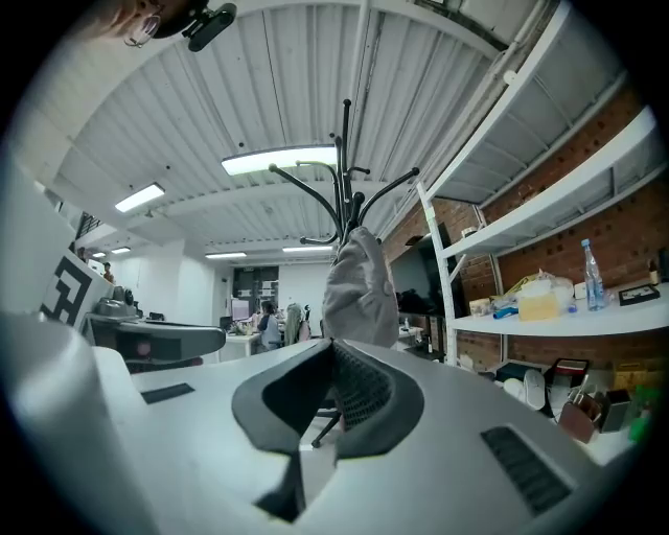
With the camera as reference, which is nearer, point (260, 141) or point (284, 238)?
point (260, 141)

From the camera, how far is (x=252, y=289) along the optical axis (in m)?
4.77

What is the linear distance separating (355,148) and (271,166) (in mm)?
1747

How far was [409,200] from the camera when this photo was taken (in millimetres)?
2012

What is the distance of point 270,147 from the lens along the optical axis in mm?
1471

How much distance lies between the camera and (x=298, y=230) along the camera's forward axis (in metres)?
3.51

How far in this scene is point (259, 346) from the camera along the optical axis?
2.16 m

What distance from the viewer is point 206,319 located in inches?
140.98

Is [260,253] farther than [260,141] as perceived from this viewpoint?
Yes

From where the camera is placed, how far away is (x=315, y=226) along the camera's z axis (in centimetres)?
338.4

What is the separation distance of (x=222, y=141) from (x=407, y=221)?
8.808ft

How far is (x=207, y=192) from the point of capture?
6.358 ft

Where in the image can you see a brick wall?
(618,231)

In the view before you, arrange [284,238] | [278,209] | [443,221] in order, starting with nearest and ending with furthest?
[443,221] → [278,209] → [284,238]

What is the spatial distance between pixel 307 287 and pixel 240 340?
3.06 m

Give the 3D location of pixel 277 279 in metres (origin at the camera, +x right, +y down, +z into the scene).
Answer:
(-1.821, 0.508, 4.859)

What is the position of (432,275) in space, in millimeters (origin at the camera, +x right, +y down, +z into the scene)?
(860, 103, 1259)

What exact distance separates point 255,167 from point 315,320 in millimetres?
4258
